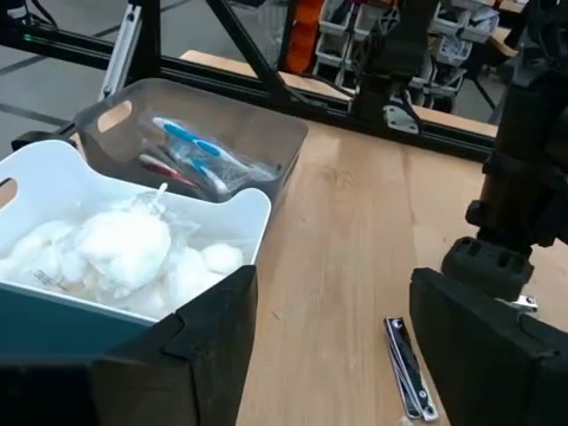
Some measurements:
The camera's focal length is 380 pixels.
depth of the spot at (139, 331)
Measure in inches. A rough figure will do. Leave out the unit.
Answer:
8
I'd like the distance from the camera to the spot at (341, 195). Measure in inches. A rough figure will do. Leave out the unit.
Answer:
18
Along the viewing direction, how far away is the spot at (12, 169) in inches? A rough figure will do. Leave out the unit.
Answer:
11
